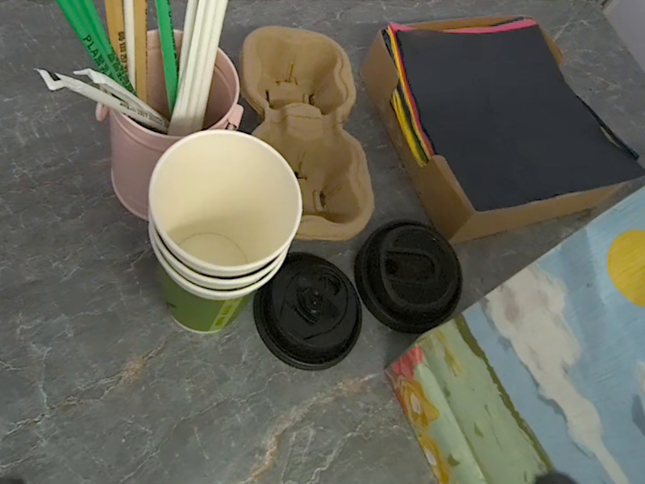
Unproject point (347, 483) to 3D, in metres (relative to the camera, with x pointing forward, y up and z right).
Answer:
(0.406, -0.161, 0.016)

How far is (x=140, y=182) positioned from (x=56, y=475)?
0.638 feet

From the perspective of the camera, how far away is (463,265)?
1.713ft

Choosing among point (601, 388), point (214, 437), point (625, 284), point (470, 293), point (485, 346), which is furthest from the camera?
point (470, 293)

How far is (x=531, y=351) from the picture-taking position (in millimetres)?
304

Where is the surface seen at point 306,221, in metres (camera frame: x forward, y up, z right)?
(0.431, 0.016, -0.014)

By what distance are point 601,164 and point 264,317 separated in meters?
0.36

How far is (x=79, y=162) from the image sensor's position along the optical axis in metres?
0.45

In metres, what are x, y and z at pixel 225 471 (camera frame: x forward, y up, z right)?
(0.383, -0.147, -0.069)

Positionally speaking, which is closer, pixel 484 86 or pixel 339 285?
pixel 339 285

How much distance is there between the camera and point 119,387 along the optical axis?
0.38m

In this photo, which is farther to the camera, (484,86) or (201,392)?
(484,86)

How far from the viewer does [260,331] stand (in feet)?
1.41

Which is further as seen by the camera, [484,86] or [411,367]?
[484,86]

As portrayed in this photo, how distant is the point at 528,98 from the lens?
0.58 metres

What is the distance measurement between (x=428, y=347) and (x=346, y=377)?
0.258 ft

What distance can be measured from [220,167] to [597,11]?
679mm

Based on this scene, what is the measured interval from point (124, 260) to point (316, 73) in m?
0.25

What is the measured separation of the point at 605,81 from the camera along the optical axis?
28.22 inches

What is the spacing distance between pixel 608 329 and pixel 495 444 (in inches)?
4.92

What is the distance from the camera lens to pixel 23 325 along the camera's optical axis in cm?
37.9

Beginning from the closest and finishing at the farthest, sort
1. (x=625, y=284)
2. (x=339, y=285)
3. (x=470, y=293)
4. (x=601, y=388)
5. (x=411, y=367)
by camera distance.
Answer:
(x=625, y=284)
(x=601, y=388)
(x=411, y=367)
(x=339, y=285)
(x=470, y=293)

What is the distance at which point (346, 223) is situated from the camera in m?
0.44
